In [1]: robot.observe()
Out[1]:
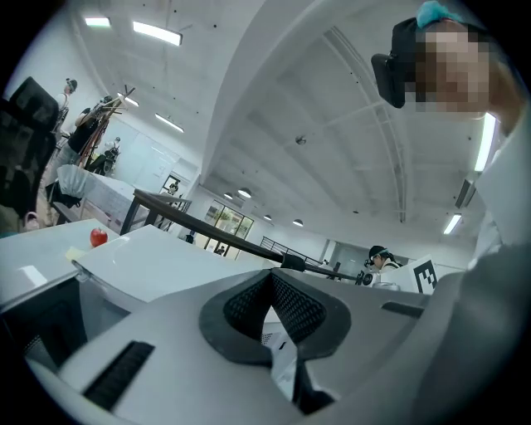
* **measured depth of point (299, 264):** 1.07m
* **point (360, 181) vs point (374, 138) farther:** point (360, 181)
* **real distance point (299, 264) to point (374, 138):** 2.57m
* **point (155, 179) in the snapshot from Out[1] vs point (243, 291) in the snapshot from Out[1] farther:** point (155, 179) in the snapshot from Out[1]
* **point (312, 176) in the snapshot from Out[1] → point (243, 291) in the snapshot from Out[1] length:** 3.87m
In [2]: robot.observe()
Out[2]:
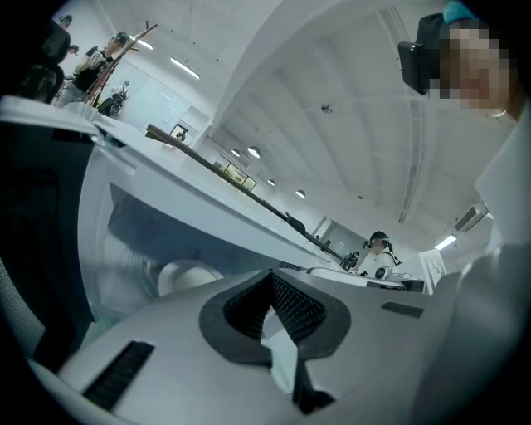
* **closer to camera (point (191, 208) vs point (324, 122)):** point (191, 208)
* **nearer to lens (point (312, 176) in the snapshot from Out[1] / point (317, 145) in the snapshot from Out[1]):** point (317, 145) in the snapshot from Out[1]
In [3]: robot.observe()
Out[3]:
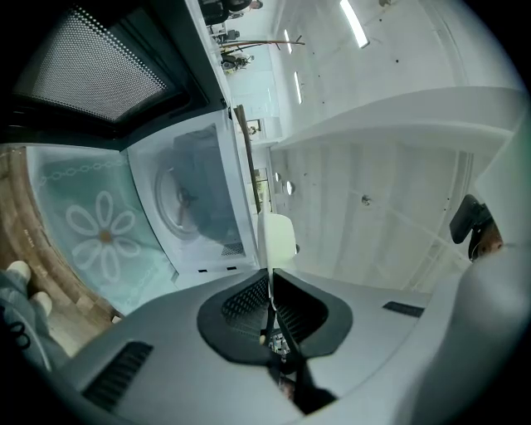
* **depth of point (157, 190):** 0.23m
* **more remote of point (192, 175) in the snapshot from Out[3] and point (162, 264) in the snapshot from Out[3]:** point (192, 175) in the snapshot from Out[3]
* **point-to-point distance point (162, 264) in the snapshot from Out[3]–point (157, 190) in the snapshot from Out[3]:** 0.19m
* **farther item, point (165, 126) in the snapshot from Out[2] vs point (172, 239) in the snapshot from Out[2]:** point (165, 126) in the snapshot from Out[2]
